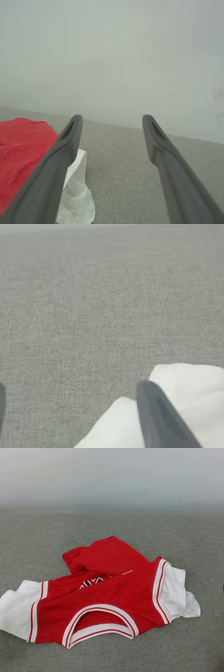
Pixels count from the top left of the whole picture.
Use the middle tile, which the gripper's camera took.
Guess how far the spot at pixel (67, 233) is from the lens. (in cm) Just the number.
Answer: 39
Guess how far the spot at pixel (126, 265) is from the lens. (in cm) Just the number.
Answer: 33
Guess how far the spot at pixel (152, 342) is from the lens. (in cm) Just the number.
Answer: 25
